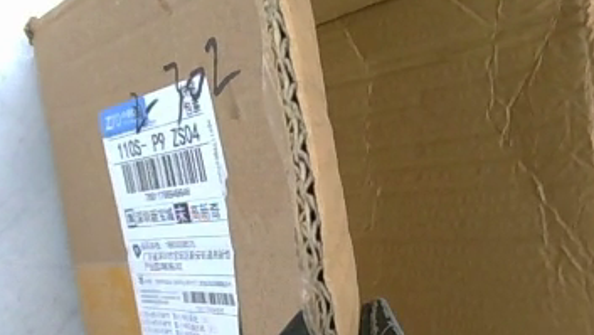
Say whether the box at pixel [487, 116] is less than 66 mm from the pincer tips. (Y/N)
N.
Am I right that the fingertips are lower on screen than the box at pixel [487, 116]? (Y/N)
Y.
